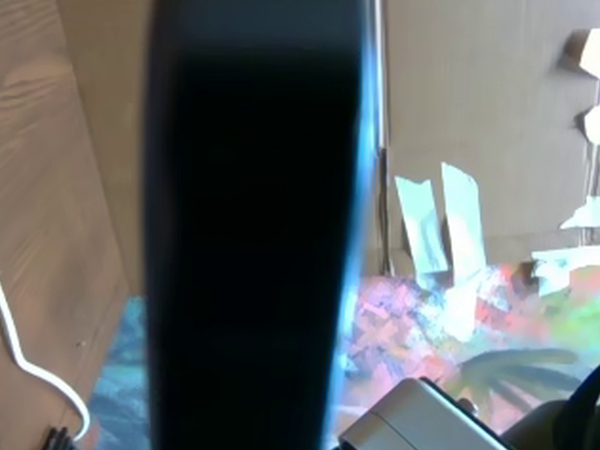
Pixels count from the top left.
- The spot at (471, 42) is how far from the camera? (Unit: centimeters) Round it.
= 93
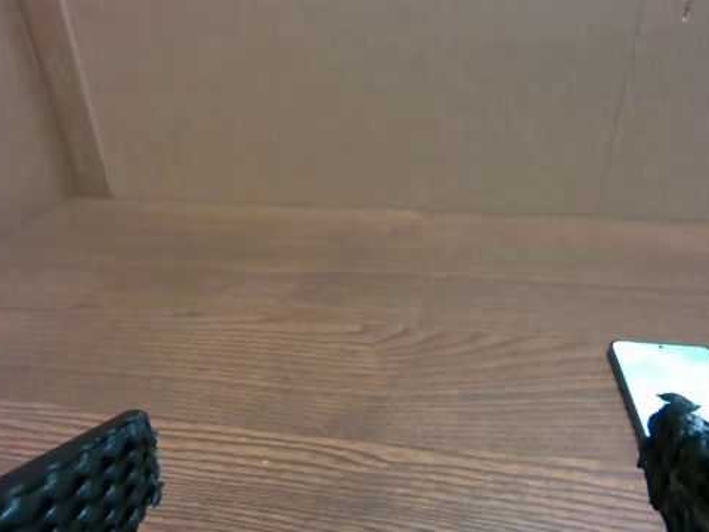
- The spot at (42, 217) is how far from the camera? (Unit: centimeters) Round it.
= 66
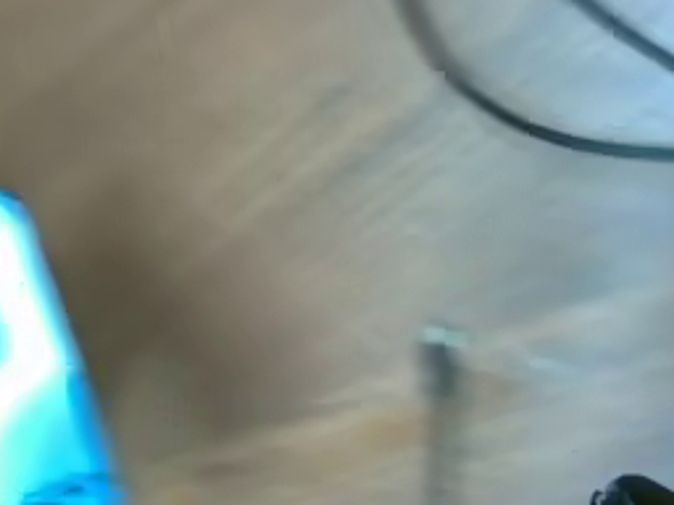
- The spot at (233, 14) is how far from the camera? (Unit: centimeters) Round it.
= 40
